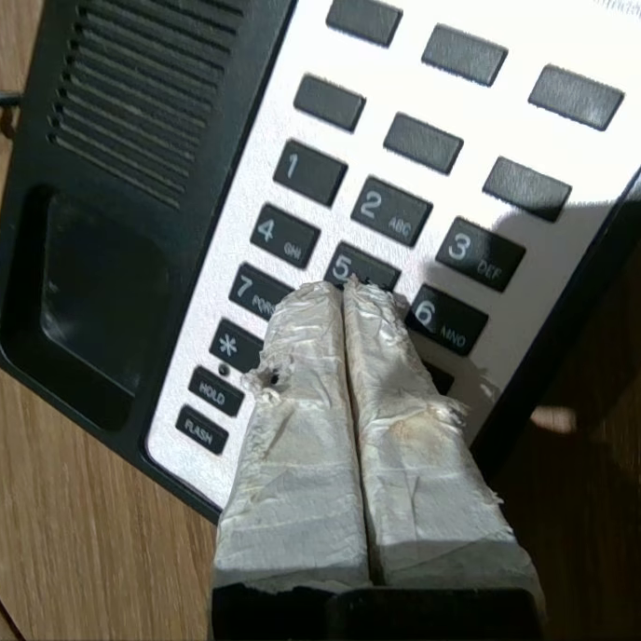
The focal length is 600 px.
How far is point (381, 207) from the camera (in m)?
0.120
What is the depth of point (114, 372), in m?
0.180
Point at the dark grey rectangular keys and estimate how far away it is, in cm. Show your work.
Pixel: (392, 209)
Opposite edges: (359, 196), (422, 226)
Span in pixels = √((422 − 359)² + (226 − 196)²) = 70 px
Actual span ≈ 1.4 cm
Distance from the camera = focal length × actual span / span in pixels = 600 × 1.4 / 70 = 12.0 cm
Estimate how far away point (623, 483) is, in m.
0.150
